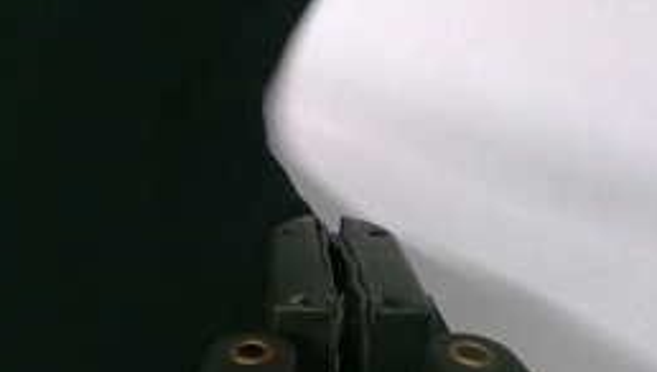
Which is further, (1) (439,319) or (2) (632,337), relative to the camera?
(2) (632,337)

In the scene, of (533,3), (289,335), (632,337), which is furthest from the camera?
(533,3)

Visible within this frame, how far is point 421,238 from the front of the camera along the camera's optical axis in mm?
148

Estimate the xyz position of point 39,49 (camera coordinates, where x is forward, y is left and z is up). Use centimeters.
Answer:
(20.3, 11.0, 5.2)

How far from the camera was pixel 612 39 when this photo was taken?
173 mm

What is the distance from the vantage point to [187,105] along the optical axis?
0.584 ft

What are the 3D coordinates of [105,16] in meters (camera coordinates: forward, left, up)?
(0.207, 0.085, 0.065)

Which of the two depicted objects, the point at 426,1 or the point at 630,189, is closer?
the point at 630,189

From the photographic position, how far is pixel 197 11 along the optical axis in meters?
0.20

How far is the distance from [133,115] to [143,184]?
2.8 cm

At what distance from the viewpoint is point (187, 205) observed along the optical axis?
0.525 feet

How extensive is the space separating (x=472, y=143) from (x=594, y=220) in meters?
0.04

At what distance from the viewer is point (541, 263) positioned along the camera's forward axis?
14.1 centimetres

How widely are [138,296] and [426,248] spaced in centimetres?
7.8

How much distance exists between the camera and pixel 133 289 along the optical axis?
146 mm

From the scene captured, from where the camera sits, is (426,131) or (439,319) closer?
(439,319)

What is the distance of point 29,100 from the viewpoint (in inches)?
7.49

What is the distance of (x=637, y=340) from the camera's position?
0.13 metres

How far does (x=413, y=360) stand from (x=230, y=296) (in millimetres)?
68

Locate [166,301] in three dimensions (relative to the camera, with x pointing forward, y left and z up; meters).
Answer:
(0.140, 0.042, -0.030)

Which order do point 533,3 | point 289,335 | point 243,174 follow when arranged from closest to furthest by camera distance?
point 289,335 → point 243,174 → point 533,3

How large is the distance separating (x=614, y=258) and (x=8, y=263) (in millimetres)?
166

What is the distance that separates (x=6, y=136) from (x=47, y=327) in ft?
0.25
